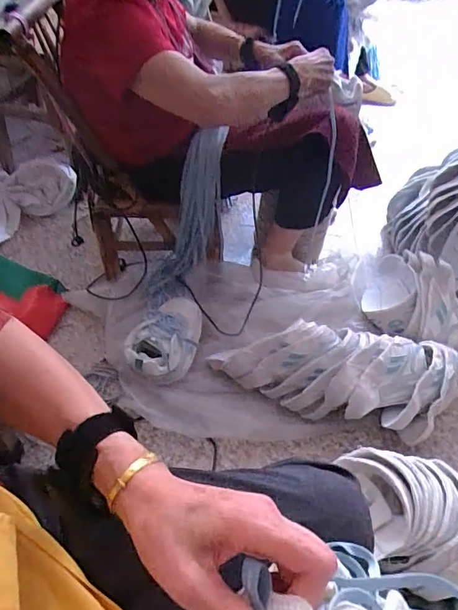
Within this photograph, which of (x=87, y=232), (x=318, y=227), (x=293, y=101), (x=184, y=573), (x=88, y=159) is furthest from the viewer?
(x=87, y=232)

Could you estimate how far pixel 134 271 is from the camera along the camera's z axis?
1119mm

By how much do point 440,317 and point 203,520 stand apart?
880 millimetres

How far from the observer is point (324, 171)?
1.00 meters

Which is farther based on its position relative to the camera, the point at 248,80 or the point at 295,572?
the point at 248,80

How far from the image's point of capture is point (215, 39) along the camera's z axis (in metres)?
0.90

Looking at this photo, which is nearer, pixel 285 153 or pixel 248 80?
pixel 248 80

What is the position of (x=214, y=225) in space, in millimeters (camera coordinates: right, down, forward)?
(-32, -178, 1014)

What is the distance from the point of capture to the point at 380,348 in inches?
35.84

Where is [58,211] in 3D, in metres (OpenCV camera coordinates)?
(-0.464, -0.255, 1.241)

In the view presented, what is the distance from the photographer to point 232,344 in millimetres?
1041

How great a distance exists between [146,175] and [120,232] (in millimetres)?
322

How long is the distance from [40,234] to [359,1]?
1.36 metres

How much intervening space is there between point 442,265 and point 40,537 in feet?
3.13

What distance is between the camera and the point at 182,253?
3.551ft

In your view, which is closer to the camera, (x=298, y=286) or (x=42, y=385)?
(x=42, y=385)

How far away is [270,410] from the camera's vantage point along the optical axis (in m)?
0.94

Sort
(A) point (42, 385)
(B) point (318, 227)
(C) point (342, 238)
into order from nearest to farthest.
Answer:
(A) point (42, 385) < (B) point (318, 227) < (C) point (342, 238)

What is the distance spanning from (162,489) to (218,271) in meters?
0.80

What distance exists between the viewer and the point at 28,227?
1237mm

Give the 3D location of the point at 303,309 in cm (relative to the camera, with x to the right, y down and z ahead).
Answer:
(18.1, 1.1, 110.2)

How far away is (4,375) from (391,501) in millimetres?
678

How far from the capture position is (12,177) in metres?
1.26
